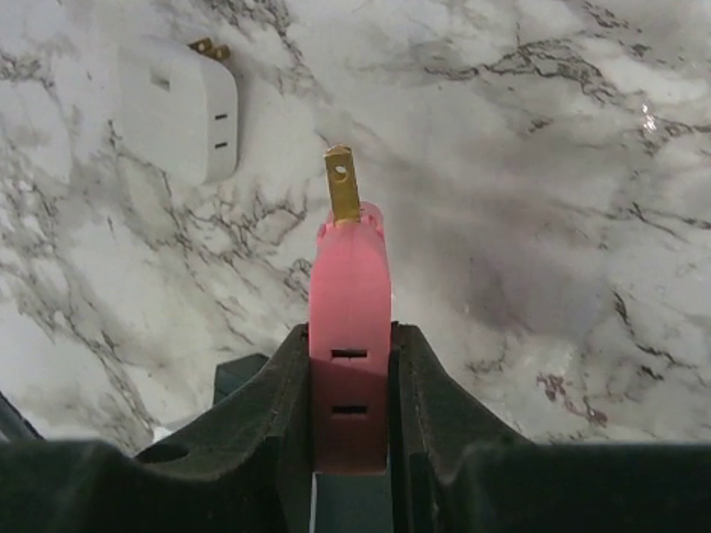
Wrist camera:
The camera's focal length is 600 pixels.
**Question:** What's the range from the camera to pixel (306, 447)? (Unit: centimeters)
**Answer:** 9.3 centimeters.

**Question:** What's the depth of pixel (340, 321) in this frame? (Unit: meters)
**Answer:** 0.117 meters.

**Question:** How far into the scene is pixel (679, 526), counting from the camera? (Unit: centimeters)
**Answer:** 3.1 centimeters.

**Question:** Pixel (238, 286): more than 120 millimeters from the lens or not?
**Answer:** Yep.

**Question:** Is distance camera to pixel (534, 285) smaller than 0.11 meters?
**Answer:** Nope.

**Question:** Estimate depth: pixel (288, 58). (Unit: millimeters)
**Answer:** 250 millimeters.

